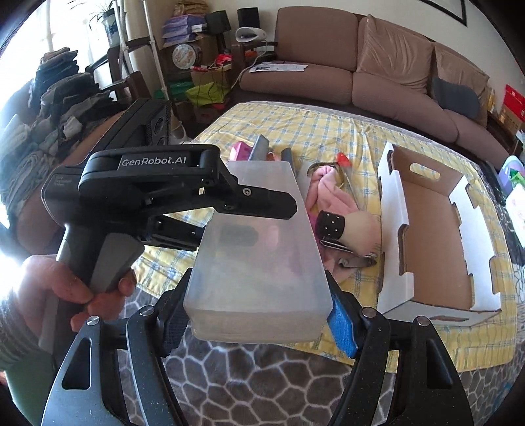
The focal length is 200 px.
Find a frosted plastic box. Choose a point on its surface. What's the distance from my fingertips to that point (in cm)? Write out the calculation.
Where the fingertips would meet: at (259, 273), depth ≈ 12.9 cm
Frosted plastic box: at (259, 249), depth ≈ 11.6 cm
Forward = object depth - fingertip depth = 11.6 - 12.9 = -1.3 cm
Right of the fingertips ≈ 0.0 cm
Down from the fingertips ≈ -1.8 cm
Total distance = sqrt(forward^2 + right^2 + down^2) = sqrt((-1.3)^2 + 0.0^2 + (-1.8)^2) = 2.2 cm
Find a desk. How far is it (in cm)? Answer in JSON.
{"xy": [328, 131], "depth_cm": 39.4}
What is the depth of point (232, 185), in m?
0.102
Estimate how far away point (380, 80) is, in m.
0.818
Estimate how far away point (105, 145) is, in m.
0.091
